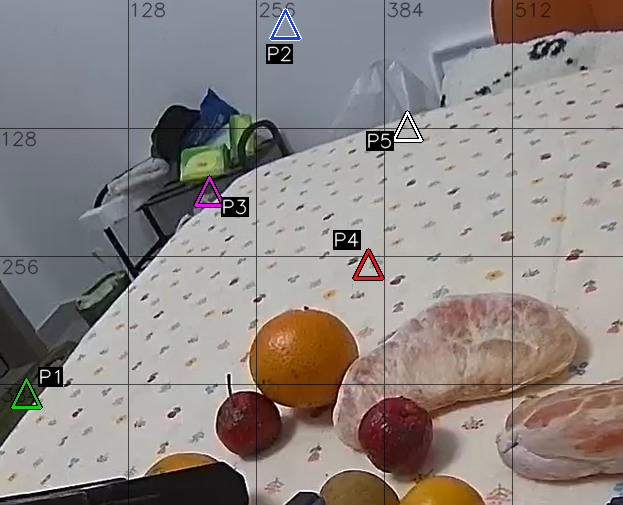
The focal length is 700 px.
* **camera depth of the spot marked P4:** 0.36 m
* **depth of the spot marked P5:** 0.54 m
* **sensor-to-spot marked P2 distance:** 1.87 m
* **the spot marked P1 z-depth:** 2.53 m
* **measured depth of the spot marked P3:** 1.99 m
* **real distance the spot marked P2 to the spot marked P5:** 1.44 m
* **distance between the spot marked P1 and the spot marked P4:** 2.50 m
